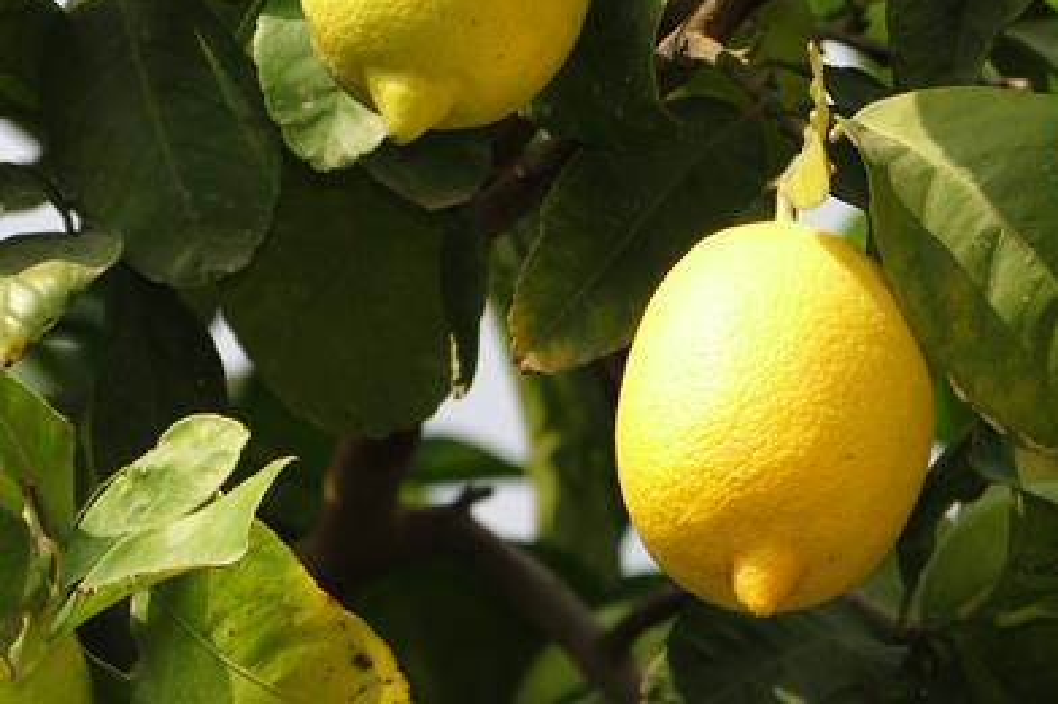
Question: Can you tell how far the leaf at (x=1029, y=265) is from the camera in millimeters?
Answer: 1011 mm

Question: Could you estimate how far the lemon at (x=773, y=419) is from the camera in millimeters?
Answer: 977 mm

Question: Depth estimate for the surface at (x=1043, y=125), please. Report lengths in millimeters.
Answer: 1021 mm

